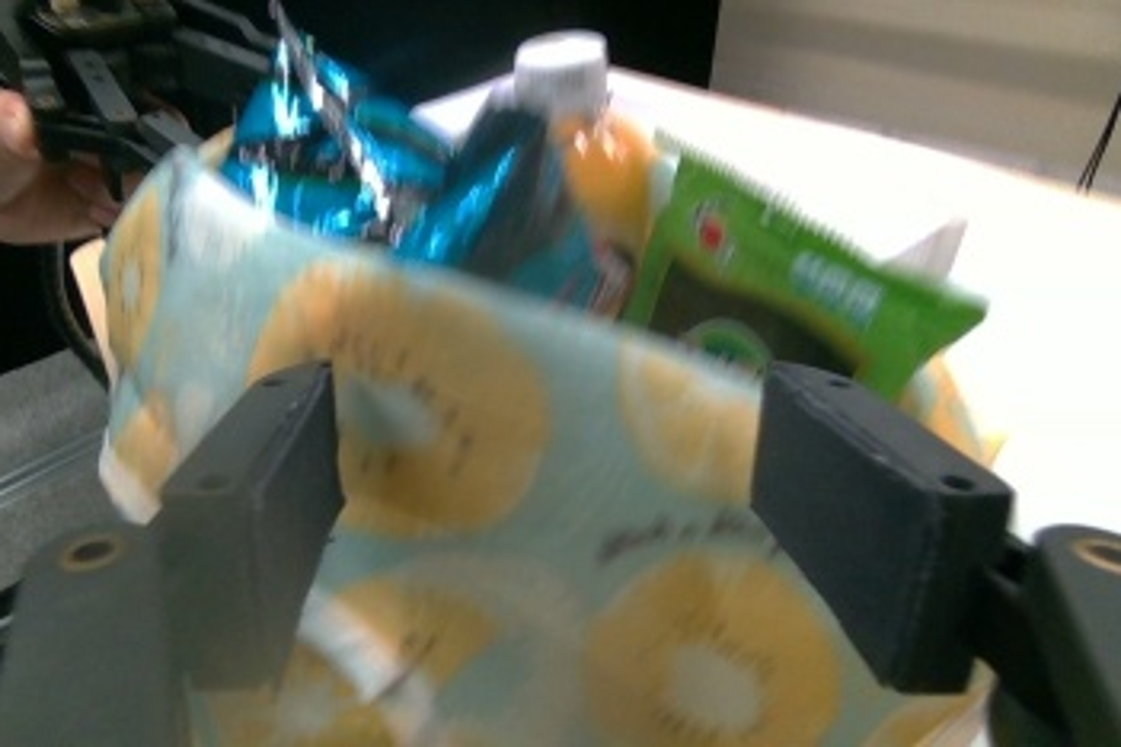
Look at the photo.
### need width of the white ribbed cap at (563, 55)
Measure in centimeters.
2.9cm, roughly.

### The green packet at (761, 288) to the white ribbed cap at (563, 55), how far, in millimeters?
They're about 96mm apart.

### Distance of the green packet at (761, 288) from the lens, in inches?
I'd estimate 8.1in.

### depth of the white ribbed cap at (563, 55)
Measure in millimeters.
Its depth is about 220mm.

